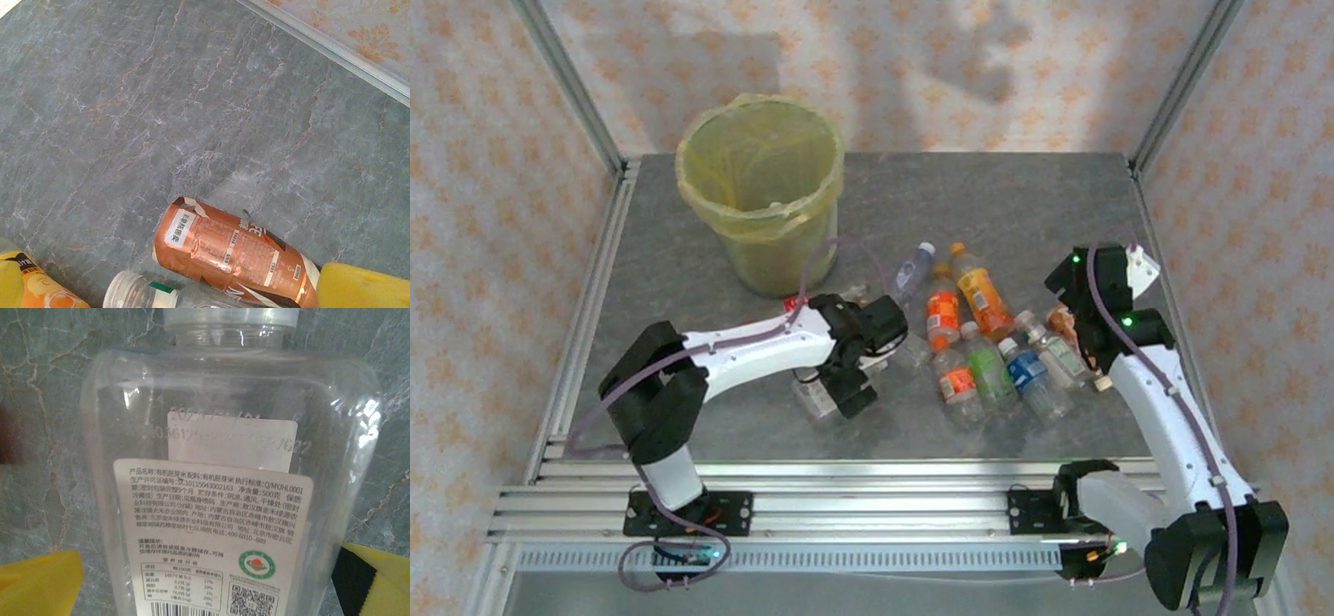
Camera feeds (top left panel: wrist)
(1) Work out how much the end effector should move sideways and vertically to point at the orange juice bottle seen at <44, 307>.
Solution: left: 0.098 metres, then down: 0.129 metres
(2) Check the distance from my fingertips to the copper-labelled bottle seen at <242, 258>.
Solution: 0.125 metres
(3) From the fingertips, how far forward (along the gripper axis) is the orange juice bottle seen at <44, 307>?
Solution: 0.090 metres
